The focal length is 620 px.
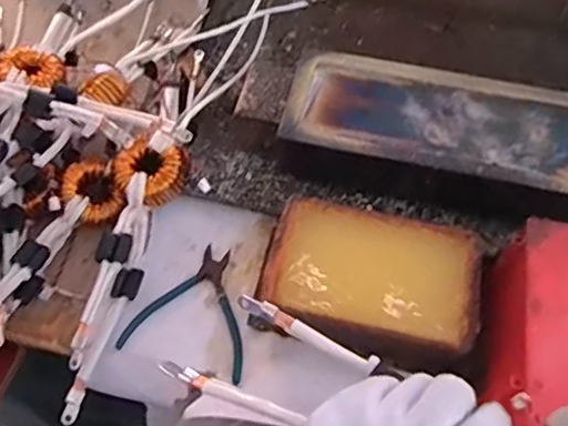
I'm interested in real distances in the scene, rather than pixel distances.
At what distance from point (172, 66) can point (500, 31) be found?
1.524 ft

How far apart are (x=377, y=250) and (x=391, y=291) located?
4.8 centimetres

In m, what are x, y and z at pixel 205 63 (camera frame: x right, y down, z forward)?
(-0.105, -0.200, 0.829)

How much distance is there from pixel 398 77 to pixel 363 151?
4.75 inches

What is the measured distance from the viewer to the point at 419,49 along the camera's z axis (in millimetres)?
850

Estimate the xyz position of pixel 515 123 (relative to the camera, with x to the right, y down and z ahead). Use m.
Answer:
(0.255, -0.098, 0.677)

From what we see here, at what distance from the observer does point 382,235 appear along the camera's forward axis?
24.91 inches

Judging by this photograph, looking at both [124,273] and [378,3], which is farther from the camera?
[378,3]

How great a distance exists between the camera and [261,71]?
738mm

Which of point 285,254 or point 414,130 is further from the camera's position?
point 414,130

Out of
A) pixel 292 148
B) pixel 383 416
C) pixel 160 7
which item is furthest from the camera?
pixel 160 7

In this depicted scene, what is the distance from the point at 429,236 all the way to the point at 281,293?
168mm

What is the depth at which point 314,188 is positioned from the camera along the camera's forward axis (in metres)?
0.732

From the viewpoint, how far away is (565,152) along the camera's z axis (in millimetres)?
657

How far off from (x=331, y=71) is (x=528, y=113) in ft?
0.744

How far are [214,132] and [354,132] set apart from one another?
19.1 centimetres

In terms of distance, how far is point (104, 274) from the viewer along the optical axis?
61.6 cm

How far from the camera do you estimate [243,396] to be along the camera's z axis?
43.2 cm

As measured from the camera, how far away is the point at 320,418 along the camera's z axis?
1.184 ft

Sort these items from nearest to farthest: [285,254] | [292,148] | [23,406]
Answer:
[285,254], [292,148], [23,406]

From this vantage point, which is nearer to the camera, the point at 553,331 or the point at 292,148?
the point at 553,331

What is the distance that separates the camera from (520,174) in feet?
2.103

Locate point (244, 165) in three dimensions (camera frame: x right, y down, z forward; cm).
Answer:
(-4.8, -5.7, 74.6)
